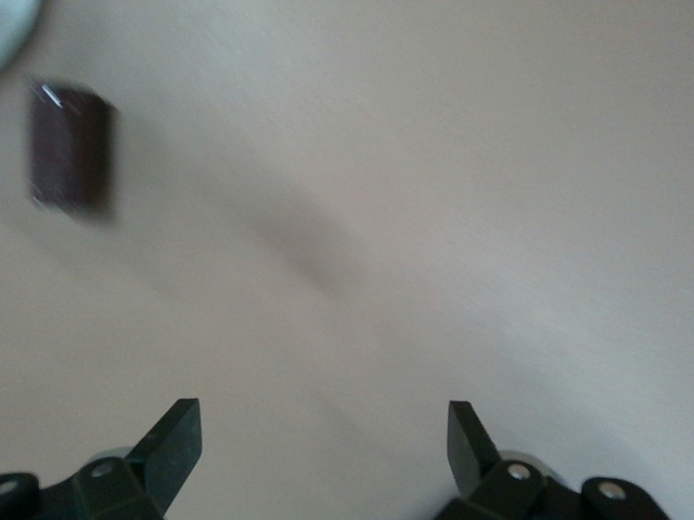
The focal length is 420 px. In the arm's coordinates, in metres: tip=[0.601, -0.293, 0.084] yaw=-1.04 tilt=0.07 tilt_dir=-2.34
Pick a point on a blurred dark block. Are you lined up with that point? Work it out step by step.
Blurred dark block: at (67, 148)
Going straight down, the gripper lands at: (330, 343)
Error right in the picture ~ -0.129 m
Error up in the picture ~ 0.115 m
Picture right, in the arm's axes = (cos(yaw), sin(yaw)) = (cos(-1.04), sin(-1.04)) = (0.506, -0.862)
Picture up, in the arm's axes = (-sin(yaw), cos(yaw)) = (0.862, 0.506)
Move = error right * picture right + error up * picture up = -0.129 * (0.506, -0.862) + 0.115 * (0.862, 0.506) = (0.034, 0.169) m
Target = tip + move = (0.601, -0.293) + (0.034, 0.169) = (0.635, -0.124) m
Distance to move = sqrt(0.034**2 + 0.169**2) = 0.172 m
Lined up (within 0.02 m)? 0.172 >= 0.02, so no
